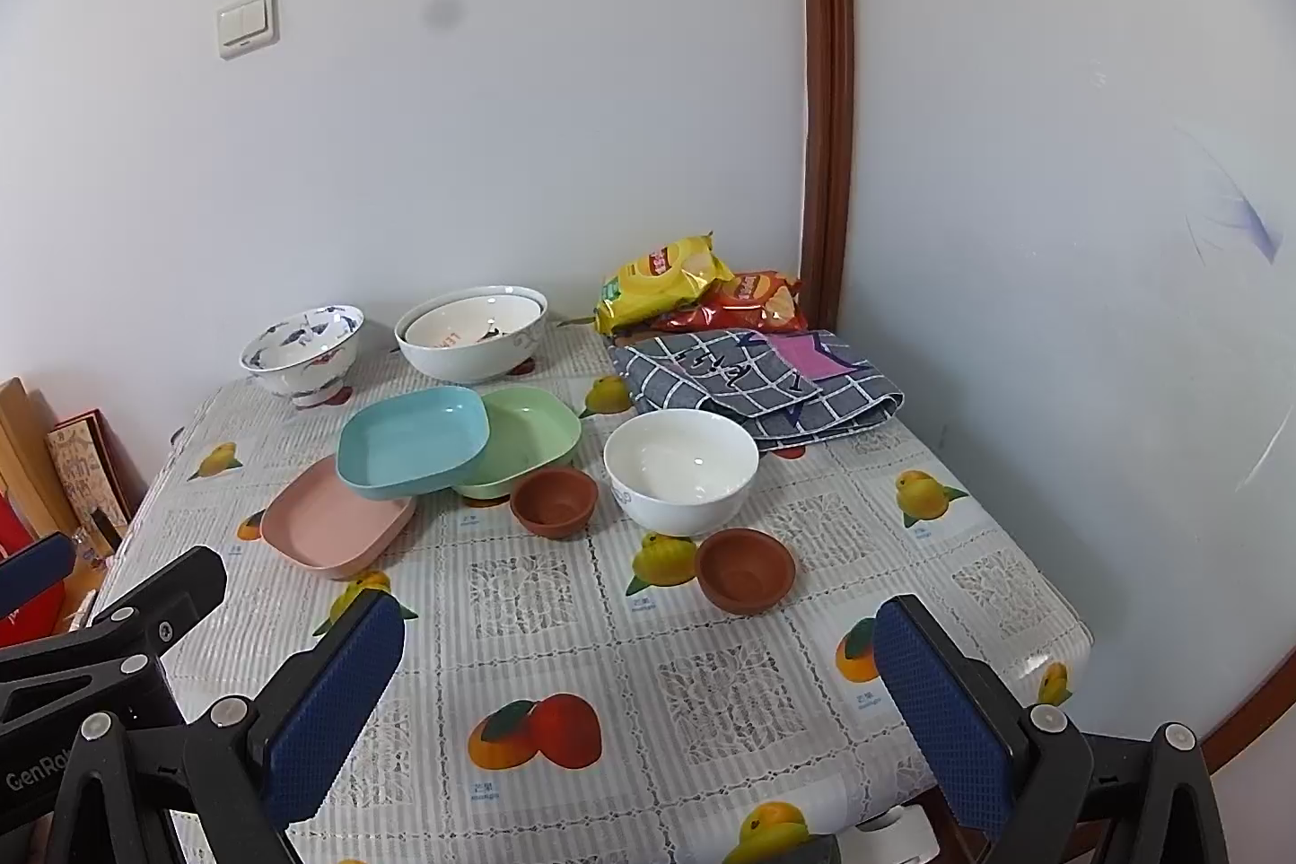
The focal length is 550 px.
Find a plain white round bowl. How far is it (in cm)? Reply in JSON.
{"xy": [680, 468], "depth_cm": 48.1}
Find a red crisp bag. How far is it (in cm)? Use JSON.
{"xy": [760, 302], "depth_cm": 67.2}
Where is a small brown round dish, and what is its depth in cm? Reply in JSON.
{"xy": [745, 570], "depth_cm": 39.4}
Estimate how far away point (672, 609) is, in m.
0.382
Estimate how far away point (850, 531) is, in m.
0.440
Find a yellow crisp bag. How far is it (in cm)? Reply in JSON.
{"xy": [670, 278], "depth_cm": 67.5}
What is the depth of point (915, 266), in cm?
64.5
